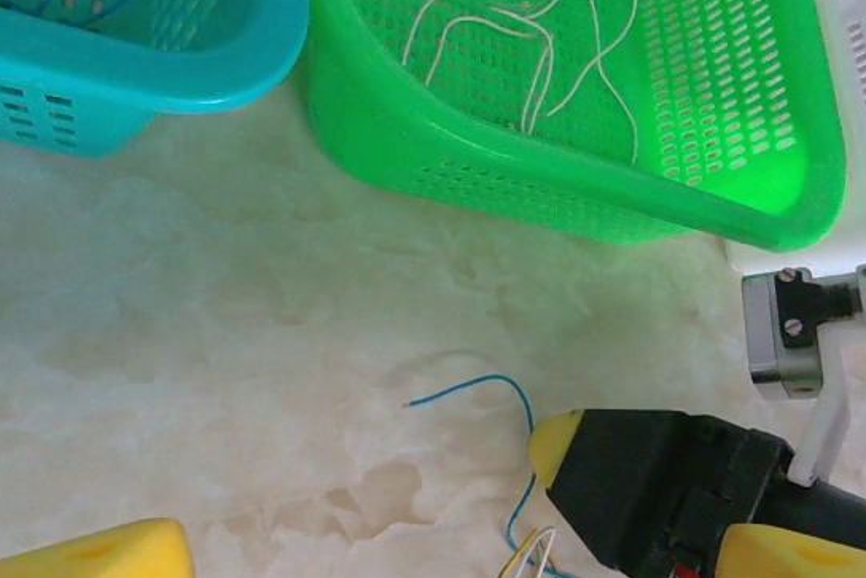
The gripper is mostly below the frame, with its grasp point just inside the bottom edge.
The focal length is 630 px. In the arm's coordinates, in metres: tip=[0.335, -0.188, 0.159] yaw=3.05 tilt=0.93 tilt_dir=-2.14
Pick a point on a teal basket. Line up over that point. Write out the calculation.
Teal basket: at (86, 37)
Where the gripper would land: (228, 546)
Offset right in the picture ~ -0.065 m
Offset up in the picture ~ 0.096 m
Picture right, in the arm's axes = (cos(yaw), sin(yaw)) = (cos(3.05), sin(3.05)) = (-0.996, 0.091)
Picture up, in the arm's axes = (-sin(yaw), cos(yaw)) = (-0.091, -0.996)
Move = offset right * picture right + offset up * picture up = -0.065 * (-0.996, 0.091) + 0.096 * (-0.091, -0.996) = (0.056, -0.102) m
New position = tip + move = (0.335, -0.188) + (0.056, -0.102) = (0.391, -0.290) m
Distance to move = sqrt(0.056**2 + (-0.102)**2) = 0.116 m
Lined up before the move (within 0.02 m)? 0.116 >= 0.02, so no
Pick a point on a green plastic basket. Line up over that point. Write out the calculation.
Green plastic basket: at (720, 66)
Where the gripper would land: (228, 546)
Offset right in the picture ~ 0.213 m
Offset up in the picture ~ 0.249 m
Picture right, in the arm's axes = (cos(yaw), sin(yaw)) = (cos(3.05), sin(3.05)) = (-0.996, 0.091)
Picture up, in the arm's axes = (-sin(yaw), cos(yaw)) = (-0.091, -0.996)
Move = offset right * picture right + offset up * picture up = 0.213 * (-0.996, 0.091) + 0.249 * (-0.091, -0.996) = (-0.235, -0.229) m
New position = tip + move = (0.335, -0.188) + (-0.235, -0.229) = (0.100, -0.417) m
Distance to move = sqrt((-0.235)**2 + (-0.229)**2) = 0.328 m
Lined up before the move (within 0.02 m)? 0.328 >= 0.02, so no
